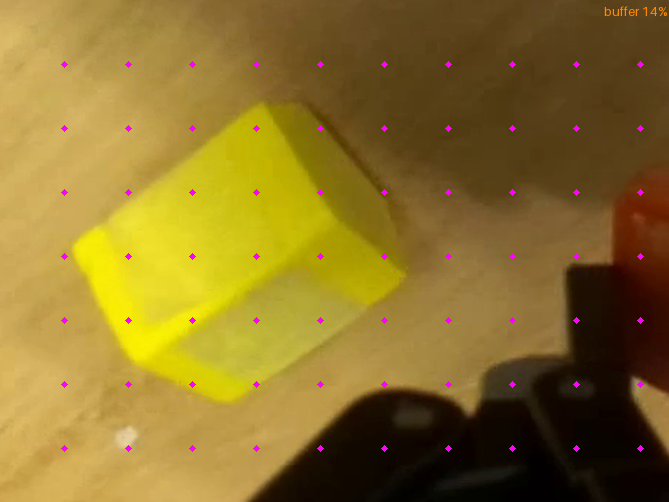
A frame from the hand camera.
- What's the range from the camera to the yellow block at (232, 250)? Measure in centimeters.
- 17.6 cm
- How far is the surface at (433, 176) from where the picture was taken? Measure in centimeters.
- 20.8 cm
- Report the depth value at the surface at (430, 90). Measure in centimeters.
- 20.1 cm
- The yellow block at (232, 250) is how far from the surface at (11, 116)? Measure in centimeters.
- 5.5 cm
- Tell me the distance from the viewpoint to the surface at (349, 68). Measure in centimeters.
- 20.0 cm
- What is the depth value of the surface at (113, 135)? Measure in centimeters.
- 20.7 cm
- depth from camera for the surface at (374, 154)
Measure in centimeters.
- 20.7 cm
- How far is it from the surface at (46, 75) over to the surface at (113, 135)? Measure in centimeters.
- 1.5 cm
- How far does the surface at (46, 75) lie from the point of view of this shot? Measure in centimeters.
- 20.3 cm
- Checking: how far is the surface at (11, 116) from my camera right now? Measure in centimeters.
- 20.6 cm
